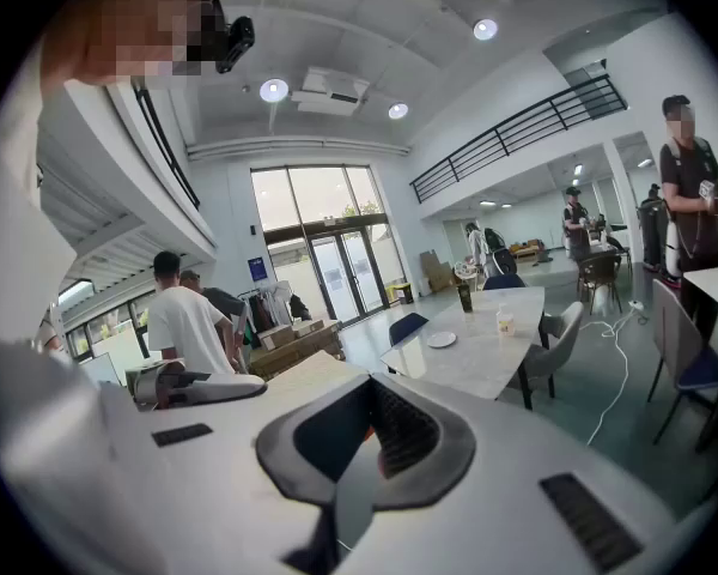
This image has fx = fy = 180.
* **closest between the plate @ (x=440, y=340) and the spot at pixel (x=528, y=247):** the plate @ (x=440, y=340)
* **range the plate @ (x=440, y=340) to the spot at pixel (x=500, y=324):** 1.0 ft
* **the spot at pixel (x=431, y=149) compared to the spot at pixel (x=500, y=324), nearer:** the spot at pixel (x=500, y=324)
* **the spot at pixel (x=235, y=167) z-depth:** 10.4 ft
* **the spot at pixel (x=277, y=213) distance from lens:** 12.4 ft
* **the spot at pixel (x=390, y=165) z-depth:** 15.8 ft
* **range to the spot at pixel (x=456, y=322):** 3.3 ft
